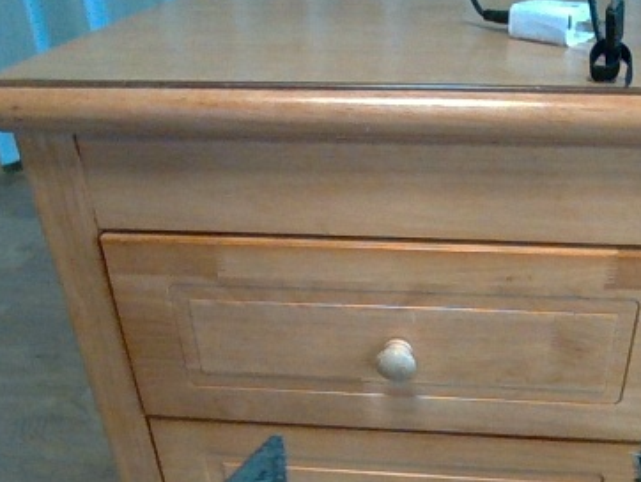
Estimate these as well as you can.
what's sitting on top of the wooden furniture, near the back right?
A white charger-like block with black cables by it is on top of the wooden furniture.
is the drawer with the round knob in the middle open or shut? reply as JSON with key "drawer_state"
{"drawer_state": "shut"}
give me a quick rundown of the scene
The view is mostly the front and top of a light brown wooden unit with panelled fronts and a round knob. A small white block and some black cabling are on top at the right. Grey floor shows on the left, with something blue behind.
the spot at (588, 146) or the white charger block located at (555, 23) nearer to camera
the spot at (588, 146)
